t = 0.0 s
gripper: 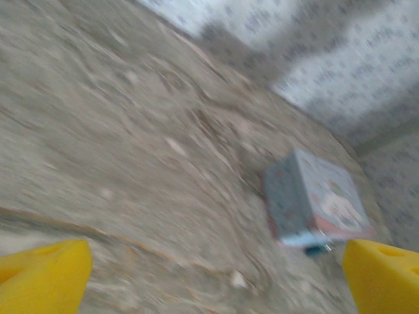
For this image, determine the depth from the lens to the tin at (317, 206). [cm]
34.3 centimeters
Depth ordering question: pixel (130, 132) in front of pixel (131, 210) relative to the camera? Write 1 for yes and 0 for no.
0
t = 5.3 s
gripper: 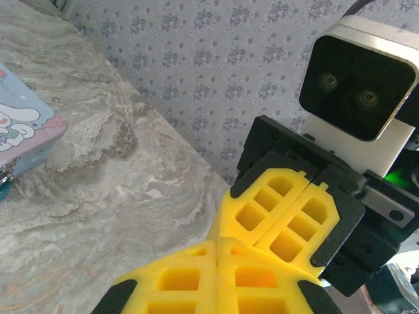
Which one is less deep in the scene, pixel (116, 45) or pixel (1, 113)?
pixel (1, 113)
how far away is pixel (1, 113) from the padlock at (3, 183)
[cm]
7.5 centimeters
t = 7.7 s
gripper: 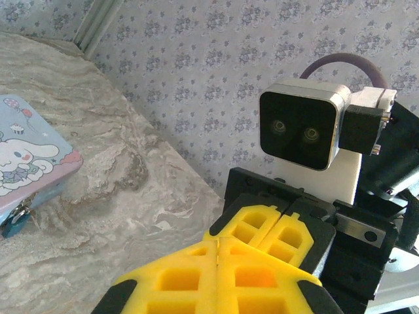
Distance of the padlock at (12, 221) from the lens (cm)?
27.9 centimeters
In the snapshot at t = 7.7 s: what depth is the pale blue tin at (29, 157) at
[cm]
29.2 centimeters
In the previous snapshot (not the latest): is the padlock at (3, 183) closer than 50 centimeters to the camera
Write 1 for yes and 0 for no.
1
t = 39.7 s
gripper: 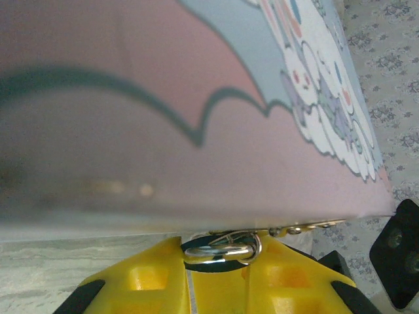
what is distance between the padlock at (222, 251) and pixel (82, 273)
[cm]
10.1 centimeters
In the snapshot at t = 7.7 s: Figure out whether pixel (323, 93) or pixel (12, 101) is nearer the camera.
pixel (323, 93)
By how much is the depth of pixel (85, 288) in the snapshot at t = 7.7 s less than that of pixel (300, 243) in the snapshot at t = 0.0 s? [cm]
5.3 centimeters
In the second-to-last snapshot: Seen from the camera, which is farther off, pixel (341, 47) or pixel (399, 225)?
pixel (341, 47)
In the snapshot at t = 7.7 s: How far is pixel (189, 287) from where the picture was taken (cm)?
7.1 centimeters
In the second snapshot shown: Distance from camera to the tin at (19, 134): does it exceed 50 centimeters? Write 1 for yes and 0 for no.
0
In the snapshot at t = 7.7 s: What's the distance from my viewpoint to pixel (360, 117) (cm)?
12.1 centimeters
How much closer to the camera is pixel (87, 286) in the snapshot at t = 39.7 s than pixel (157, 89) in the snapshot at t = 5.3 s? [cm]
64.7 centimeters
